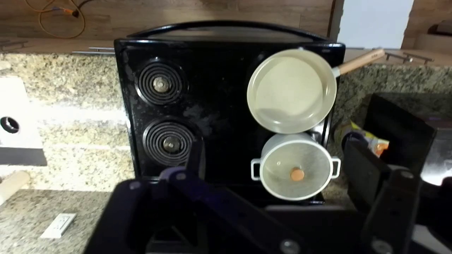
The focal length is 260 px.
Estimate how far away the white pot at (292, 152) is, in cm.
91.8
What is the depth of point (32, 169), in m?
0.94
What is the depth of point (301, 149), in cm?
90.0
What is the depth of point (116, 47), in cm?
69.5
